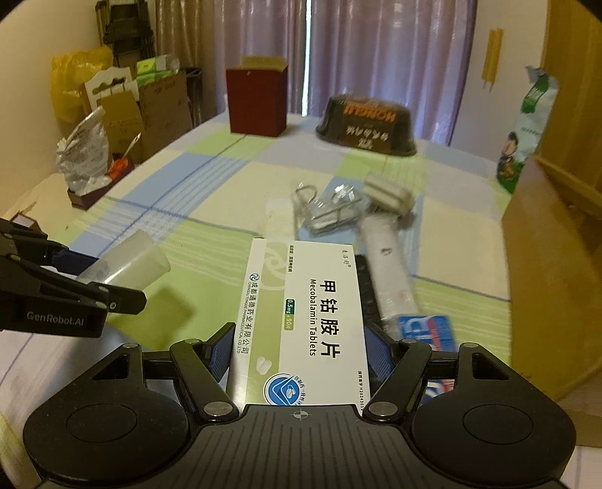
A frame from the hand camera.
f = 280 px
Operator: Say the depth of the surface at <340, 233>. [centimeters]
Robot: 32.7 cm
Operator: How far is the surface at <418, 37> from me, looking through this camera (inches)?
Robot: 36.8 in
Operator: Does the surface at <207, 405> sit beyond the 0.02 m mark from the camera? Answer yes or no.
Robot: Yes
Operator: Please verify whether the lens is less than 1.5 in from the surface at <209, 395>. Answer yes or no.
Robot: No
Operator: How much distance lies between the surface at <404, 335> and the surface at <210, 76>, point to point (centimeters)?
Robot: 177.8 cm
